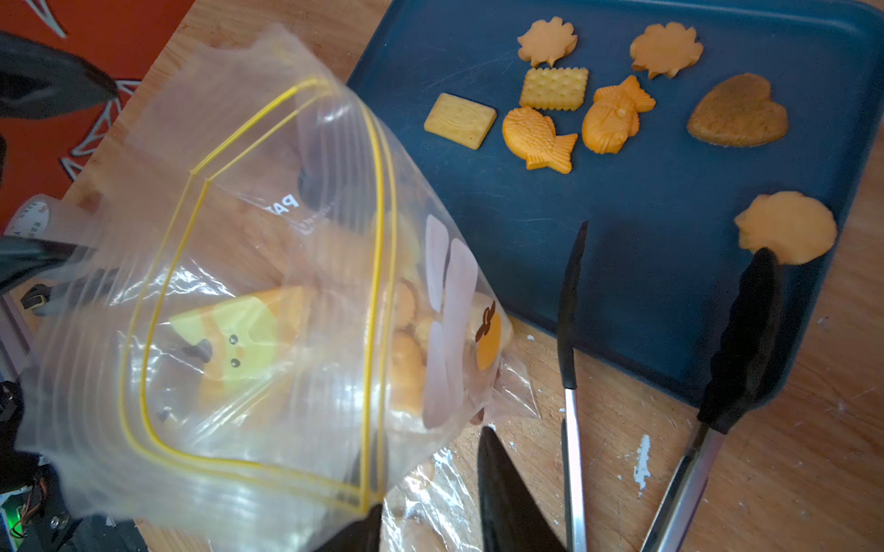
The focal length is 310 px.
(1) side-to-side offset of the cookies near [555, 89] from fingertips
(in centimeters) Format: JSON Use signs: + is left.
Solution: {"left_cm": -9.6}
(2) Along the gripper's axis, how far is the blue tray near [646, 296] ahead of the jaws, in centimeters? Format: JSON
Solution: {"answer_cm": 11.4}
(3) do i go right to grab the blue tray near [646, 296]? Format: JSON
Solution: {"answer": true}
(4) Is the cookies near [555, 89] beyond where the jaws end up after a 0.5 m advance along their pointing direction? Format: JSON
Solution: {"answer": false}
